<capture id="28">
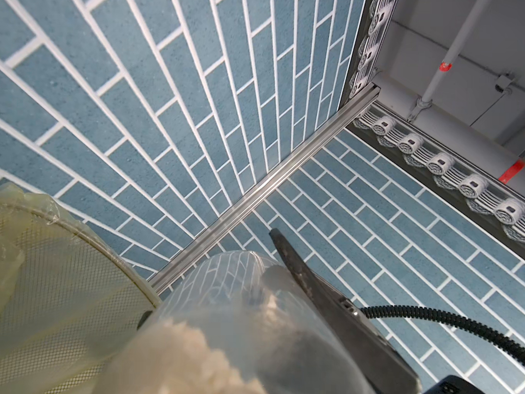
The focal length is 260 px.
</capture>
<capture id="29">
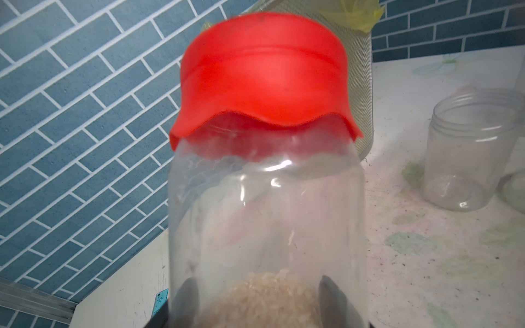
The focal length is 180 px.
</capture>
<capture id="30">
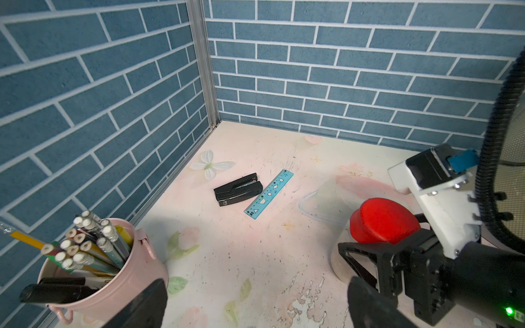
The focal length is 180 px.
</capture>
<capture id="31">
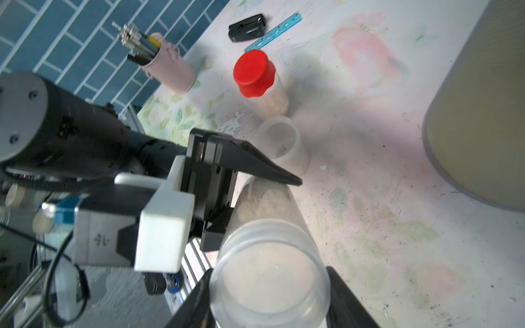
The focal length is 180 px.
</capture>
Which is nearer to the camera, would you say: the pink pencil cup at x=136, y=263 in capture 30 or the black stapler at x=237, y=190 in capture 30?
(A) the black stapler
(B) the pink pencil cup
B
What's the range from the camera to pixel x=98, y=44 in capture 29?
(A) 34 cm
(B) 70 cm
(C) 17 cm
A
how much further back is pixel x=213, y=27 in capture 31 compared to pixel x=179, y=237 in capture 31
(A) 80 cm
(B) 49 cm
B
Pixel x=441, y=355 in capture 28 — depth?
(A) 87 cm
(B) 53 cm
B
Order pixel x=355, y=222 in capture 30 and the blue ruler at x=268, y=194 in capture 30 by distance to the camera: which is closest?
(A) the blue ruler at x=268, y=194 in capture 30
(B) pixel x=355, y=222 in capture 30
B
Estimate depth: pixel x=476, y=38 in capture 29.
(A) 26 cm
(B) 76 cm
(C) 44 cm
C
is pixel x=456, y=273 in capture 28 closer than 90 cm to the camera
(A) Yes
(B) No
A
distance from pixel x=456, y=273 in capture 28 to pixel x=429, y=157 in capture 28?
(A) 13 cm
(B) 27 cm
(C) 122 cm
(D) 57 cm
B
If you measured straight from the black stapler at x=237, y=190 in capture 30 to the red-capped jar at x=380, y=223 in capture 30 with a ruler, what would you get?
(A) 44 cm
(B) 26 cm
B
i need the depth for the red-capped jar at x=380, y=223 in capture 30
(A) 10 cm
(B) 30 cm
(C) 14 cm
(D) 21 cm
D
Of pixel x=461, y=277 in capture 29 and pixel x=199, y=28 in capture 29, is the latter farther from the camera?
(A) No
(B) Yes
B
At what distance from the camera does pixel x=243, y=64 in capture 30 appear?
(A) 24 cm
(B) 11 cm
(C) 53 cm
C
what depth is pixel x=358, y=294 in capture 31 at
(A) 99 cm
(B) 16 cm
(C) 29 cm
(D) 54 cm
C
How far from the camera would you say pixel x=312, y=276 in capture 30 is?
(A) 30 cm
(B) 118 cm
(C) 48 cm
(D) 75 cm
A
